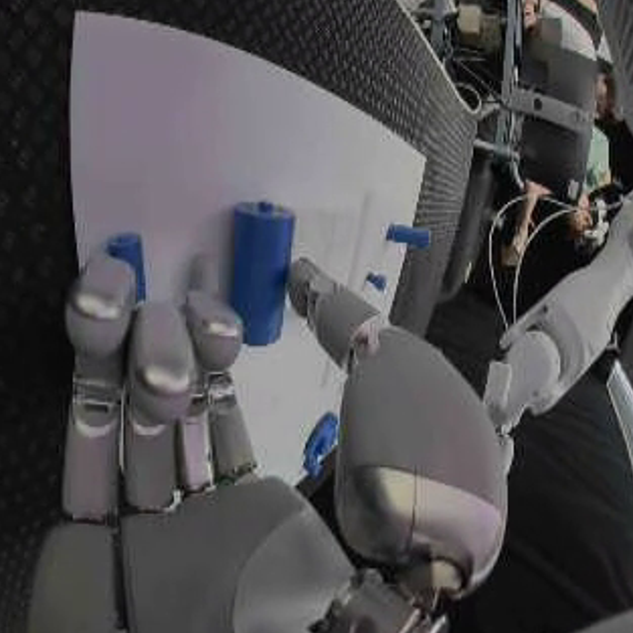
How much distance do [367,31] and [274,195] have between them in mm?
144

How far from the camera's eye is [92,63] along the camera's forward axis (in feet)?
0.196

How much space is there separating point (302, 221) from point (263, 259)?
5.8cm

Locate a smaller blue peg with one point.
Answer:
(128, 255)

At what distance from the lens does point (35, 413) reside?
81 millimetres

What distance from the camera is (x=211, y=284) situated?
14.1cm

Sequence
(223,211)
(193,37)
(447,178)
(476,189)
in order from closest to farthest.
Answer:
(193,37)
(223,211)
(447,178)
(476,189)

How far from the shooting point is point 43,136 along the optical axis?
0.188ft

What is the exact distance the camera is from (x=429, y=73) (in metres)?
0.286

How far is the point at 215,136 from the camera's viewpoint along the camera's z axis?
0.113 m

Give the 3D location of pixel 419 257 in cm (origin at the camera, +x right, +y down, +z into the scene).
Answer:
(18.1, -8.1, 46.0)

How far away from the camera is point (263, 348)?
20.0cm

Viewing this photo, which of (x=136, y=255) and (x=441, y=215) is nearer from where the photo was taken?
(x=136, y=255)

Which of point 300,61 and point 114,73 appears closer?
point 114,73

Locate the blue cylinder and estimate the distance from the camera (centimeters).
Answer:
[259, 267], 13.8 centimeters

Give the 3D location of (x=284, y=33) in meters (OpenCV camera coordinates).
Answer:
(-0.012, -0.129, 0.123)

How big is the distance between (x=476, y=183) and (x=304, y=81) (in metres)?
1.487

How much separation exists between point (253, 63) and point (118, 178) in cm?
8.3

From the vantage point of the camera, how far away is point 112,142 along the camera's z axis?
0.077 metres
